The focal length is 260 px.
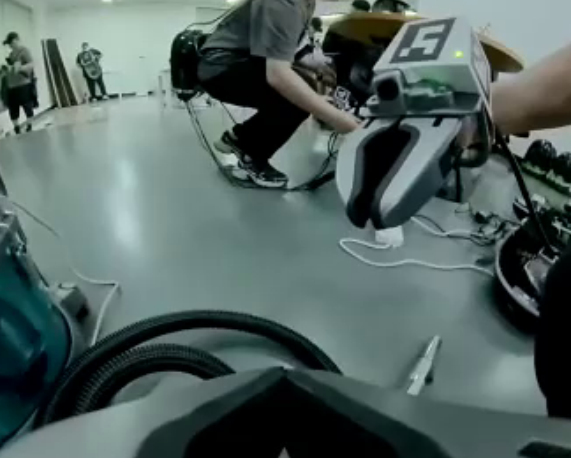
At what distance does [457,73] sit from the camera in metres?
0.171

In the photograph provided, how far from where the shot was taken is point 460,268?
2.691ft

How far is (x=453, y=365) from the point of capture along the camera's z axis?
50.8cm

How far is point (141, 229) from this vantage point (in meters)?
0.843

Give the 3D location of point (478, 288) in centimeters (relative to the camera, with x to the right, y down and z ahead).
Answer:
(62.2, 18.5, 74.0)

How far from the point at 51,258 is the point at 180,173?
2.504 feet

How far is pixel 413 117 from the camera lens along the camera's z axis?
0.206 m

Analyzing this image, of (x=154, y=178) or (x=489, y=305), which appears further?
(x=154, y=178)

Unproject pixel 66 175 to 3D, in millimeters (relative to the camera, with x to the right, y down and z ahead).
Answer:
(-1217, -311, 1220)

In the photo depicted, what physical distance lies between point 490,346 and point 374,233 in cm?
53.2

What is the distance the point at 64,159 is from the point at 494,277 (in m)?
2.396

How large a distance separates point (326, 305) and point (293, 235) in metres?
0.316

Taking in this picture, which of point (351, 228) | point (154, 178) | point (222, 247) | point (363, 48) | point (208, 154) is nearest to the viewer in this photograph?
point (222, 247)

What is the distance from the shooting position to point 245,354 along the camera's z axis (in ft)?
1.661

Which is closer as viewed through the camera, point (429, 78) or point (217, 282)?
point (429, 78)

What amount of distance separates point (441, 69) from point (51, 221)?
1.220 meters

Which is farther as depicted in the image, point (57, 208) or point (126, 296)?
point (57, 208)

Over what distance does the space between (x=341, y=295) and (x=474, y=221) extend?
3.093 feet

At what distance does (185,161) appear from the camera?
146.5 cm

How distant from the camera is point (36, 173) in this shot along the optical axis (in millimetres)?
1233

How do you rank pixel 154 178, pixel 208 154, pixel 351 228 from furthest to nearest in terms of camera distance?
pixel 208 154, pixel 154 178, pixel 351 228

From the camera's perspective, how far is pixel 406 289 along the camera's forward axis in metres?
0.714

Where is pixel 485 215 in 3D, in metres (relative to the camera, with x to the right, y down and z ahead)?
(1.014, -0.075, 1.175)
